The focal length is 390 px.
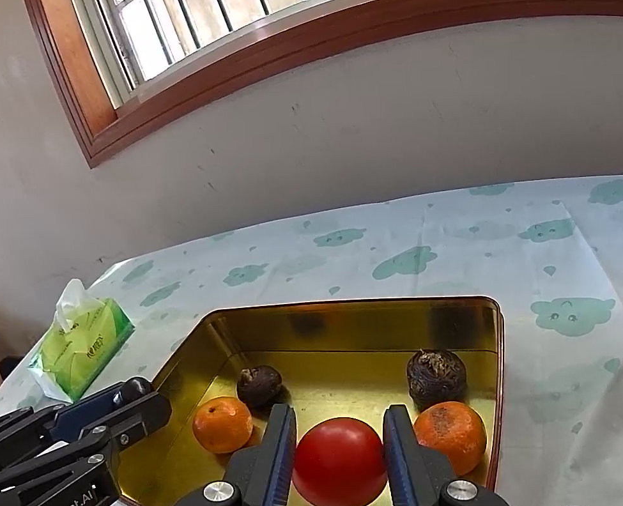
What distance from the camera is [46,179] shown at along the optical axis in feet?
3.18

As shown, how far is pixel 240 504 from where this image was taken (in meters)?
0.07

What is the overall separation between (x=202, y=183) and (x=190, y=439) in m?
0.60

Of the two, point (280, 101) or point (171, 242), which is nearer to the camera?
point (280, 101)

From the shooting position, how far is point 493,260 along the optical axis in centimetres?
33.7

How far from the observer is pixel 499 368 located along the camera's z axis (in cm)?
17.1

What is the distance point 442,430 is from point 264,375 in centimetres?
14.4

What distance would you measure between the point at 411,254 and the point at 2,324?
2427 millimetres

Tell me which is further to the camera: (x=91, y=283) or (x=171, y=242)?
(x=91, y=283)

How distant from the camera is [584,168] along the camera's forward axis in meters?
0.49

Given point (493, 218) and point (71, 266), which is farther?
point (71, 266)

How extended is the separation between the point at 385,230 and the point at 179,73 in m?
0.55

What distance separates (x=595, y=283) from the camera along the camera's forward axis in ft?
0.83

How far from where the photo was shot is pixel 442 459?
0.275ft

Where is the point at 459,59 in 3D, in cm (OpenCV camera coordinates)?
(20.7, -29.3, 49.9)

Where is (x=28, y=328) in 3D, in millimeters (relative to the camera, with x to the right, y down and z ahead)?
(-1468, 317, 1619)

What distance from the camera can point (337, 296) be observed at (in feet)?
1.23

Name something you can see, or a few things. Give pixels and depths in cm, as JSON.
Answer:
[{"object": "red tomato", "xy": [338, 464], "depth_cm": 10.0}]
